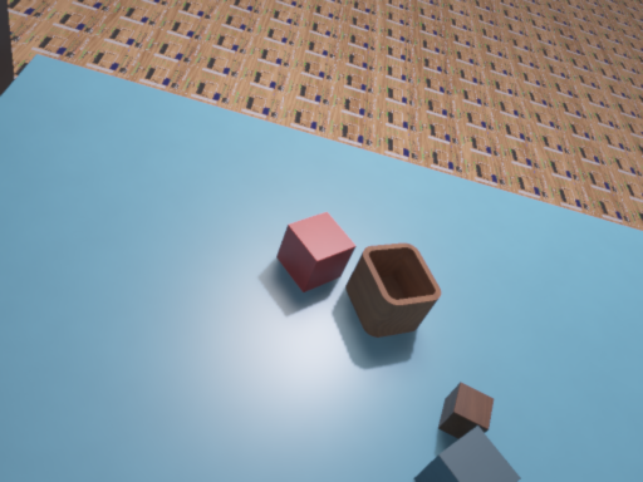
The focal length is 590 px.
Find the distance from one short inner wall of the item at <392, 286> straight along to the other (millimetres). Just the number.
63
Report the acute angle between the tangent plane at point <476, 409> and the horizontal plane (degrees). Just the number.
0
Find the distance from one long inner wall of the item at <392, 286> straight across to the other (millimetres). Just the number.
56
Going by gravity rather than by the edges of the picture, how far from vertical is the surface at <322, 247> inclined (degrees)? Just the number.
90
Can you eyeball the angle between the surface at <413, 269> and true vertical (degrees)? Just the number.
0
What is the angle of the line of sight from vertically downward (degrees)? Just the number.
46
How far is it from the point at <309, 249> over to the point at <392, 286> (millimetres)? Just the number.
119
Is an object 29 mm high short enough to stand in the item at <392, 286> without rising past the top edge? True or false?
true
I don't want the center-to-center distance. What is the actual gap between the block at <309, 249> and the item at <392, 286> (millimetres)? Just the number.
9
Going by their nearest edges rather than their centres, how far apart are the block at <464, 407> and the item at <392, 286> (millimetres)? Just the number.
79
